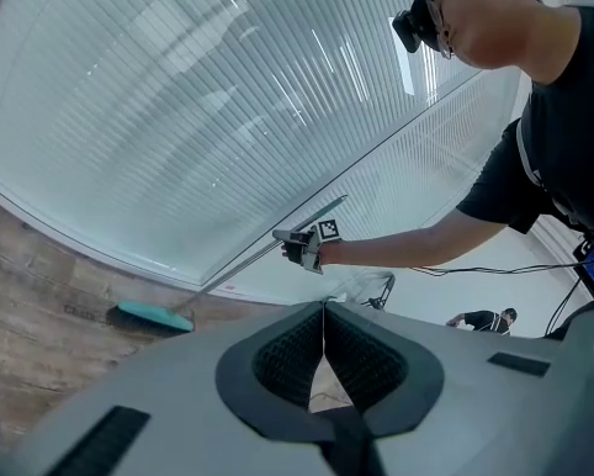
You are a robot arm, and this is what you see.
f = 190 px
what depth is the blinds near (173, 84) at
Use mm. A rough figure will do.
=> 292 mm
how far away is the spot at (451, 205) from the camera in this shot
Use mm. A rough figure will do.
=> 1339 mm
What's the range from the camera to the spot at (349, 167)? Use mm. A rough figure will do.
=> 646 mm
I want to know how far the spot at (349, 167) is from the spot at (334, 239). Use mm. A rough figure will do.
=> 312 mm
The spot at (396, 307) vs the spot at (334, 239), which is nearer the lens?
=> the spot at (334, 239)
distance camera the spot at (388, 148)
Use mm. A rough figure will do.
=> 623 mm
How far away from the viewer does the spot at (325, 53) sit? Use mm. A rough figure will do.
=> 324 mm
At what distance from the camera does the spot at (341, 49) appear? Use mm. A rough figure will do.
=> 321 mm
